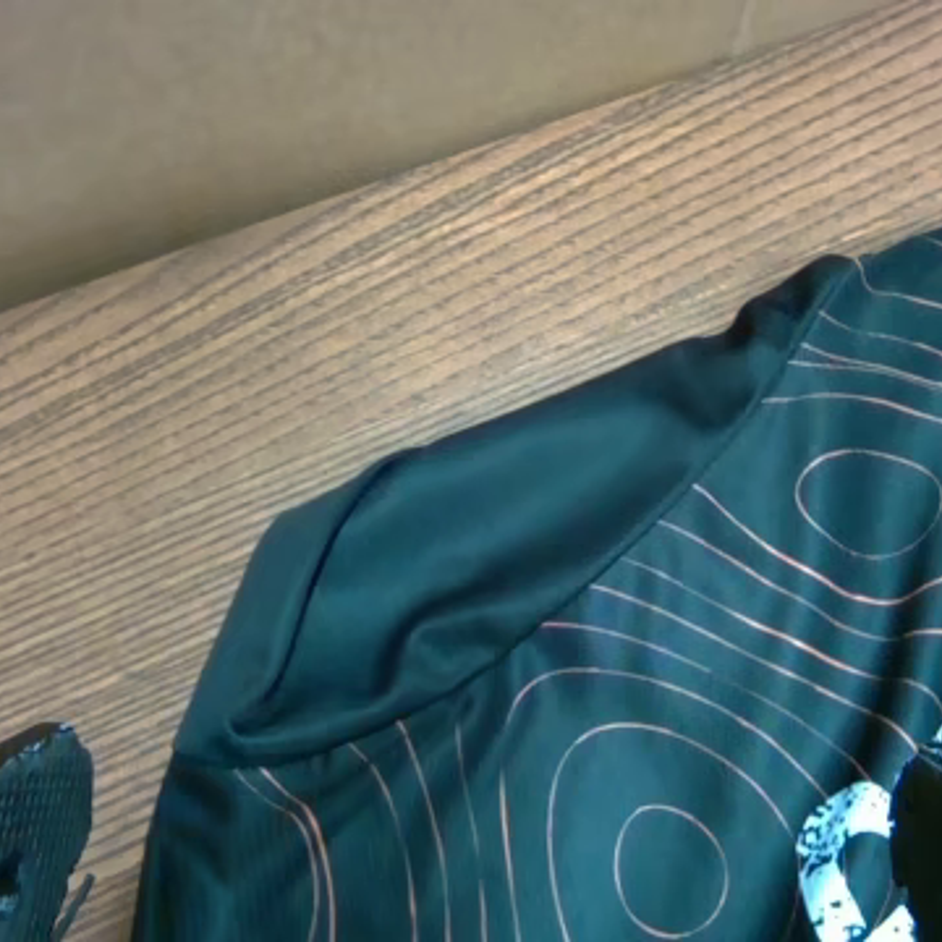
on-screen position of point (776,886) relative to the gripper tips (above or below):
below
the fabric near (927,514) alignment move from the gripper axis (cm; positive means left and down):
[-10.4, 2.7]
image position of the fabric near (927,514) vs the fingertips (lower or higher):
higher
